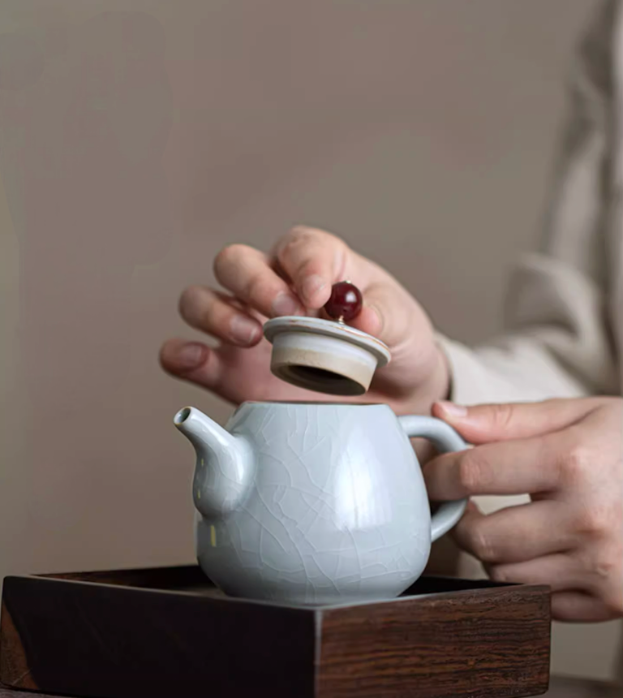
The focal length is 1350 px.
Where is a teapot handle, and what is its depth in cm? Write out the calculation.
Location: (445, 445)
Edges: (427, 418), (448, 530)
Size in pixels = √((448 - 427)² + (530 - 418)²) = 114 px
Physical size ≈ 5.6 cm
Depth = focal length × physical size / size in pixels = 1350 × 5.6 / 114 = 66.3 cm
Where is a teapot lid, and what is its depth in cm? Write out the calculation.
Location: (324, 353)
Edges: (265, 337), (385, 364)
Size in pixels = √((385 - 265)² + (364 - 337)²) = 123 px
Physical size ≈ 5.5 cm
Depth = focal length × physical size / size in pixels = 1350 × 5.5 / 123 = 60.4 cm
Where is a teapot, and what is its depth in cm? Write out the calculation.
Location: (315, 499)
Edges: (193, 492), (463, 509)
Size in pixels = √((463 - 193)² + (509 - 492)²) = 271 px
Physical size ≈ 11.6 cm
Depth = focal length × physical size / size in pixels = 1350 × 11.6 / 271 = 57.8 cm
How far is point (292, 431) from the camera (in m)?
0.585
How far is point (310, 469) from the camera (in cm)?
57.6
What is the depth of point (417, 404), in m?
0.827
